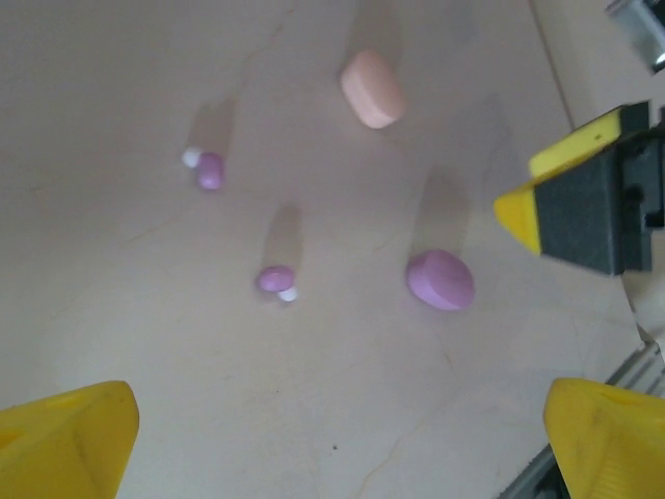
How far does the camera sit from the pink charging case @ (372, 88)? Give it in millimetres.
about 314 mm
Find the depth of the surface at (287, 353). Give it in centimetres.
about 24.6 cm
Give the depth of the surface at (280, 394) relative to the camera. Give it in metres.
about 0.237 m
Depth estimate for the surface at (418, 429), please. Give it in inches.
about 11.6 in
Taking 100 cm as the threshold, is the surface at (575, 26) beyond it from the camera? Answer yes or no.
no
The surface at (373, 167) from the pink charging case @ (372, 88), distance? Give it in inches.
about 2.4 in
